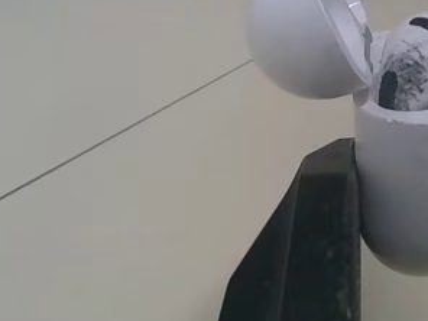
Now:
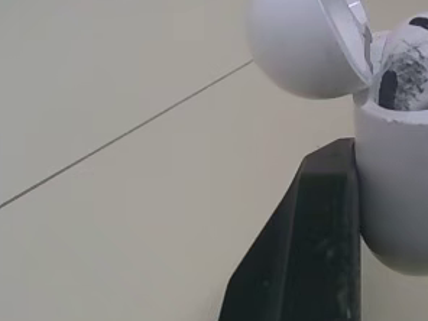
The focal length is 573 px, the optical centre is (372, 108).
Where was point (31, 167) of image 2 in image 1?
[28, 162]
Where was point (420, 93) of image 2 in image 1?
moved
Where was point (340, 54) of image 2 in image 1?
moved
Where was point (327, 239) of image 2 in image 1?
on the gripper
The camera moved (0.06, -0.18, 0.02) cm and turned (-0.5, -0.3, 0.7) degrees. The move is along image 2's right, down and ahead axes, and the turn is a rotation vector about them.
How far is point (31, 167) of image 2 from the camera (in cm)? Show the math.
In image 1: (28, 162)
Lens distortion: too large to triangulate
Depth by eye ≈ 21.3 cm
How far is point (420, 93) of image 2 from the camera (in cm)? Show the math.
In image 1: it moved, so can't triangulate
Depth by eye ≈ 7.4 cm
